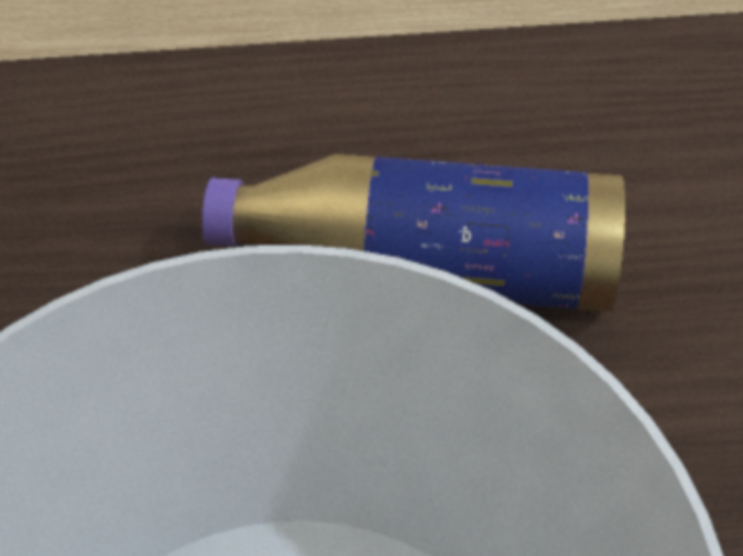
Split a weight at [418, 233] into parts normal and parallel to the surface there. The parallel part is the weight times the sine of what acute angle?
45°
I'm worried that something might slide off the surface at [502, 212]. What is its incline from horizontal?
22°
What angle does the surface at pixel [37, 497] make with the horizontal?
76°
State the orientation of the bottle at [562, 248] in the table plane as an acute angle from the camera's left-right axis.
6°
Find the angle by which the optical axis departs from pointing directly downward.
39°
